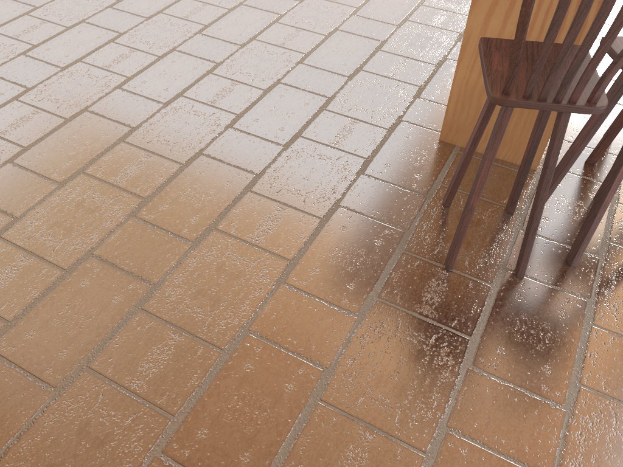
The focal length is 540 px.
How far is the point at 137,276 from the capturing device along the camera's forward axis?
231 cm

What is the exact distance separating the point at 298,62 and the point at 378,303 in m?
1.97

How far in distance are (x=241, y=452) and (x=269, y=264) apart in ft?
2.68

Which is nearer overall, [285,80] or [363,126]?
[363,126]

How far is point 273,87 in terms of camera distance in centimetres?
334

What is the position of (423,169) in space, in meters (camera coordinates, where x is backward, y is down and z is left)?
(-2.83, -0.33, -0.58)

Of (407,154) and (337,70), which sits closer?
(407,154)

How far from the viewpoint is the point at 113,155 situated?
2859mm

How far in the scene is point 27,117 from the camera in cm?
308

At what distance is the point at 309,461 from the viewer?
70.3 inches

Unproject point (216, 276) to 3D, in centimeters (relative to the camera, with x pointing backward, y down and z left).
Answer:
(-231, 19, 41)

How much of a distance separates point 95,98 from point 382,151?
5.72 ft

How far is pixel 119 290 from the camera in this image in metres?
2.25

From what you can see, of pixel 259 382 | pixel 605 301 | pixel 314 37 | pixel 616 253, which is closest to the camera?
pixel 259 382

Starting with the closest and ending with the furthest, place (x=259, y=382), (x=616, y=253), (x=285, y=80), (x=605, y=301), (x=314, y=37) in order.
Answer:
(x=259, y=382) → (x=605, y=301) → (x=616, y=253) → (x=285, y=80) → (x=314, y=37)

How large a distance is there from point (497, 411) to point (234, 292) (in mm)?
1111

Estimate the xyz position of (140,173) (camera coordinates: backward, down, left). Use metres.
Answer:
(-2.76, -0.31, 0.88)

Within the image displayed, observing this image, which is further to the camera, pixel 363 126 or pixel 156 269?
pixel 363 126

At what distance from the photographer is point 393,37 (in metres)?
3.82

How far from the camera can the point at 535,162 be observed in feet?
9.22

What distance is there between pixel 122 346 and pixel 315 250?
0.90m

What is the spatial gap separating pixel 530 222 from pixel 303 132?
4.49 feet

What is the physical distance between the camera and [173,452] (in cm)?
180
